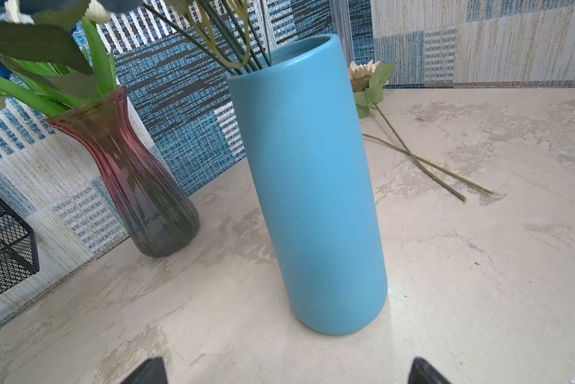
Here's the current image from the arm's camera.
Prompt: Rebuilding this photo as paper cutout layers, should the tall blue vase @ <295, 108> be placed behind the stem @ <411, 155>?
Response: no

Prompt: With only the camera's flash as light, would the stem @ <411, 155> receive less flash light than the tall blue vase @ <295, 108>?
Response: yes

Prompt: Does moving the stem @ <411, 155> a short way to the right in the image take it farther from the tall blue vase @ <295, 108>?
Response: yes

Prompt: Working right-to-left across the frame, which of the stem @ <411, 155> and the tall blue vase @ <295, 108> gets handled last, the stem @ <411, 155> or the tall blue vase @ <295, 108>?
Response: the tall blue vase

